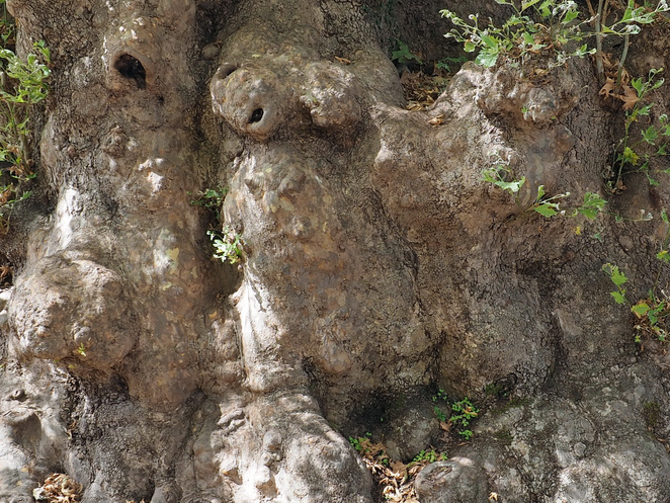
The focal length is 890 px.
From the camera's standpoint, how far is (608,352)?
4.17 m

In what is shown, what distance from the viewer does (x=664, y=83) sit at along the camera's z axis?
13.7 feet

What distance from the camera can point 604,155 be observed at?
4230mm

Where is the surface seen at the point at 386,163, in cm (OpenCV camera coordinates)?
(23, -38, 383)

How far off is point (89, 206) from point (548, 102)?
2286 millimetres

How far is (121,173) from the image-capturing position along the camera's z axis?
4.38 metres

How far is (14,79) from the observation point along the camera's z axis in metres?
5.06

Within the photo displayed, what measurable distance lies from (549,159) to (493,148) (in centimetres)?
29

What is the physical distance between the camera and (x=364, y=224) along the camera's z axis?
4030 millimetres

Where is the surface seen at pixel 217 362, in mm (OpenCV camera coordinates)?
(-544, 521, 4193)

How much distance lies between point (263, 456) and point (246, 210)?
1084mm

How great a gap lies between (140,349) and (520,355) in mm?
1756

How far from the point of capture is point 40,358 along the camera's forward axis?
4134 mm

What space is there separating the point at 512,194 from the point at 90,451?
7.61ft

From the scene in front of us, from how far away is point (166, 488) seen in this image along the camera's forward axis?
409 centimetres

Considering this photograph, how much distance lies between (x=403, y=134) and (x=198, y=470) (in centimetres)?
178

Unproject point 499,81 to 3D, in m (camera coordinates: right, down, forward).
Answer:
(0.69, -0.71, 3.68)

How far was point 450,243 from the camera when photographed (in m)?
4.01
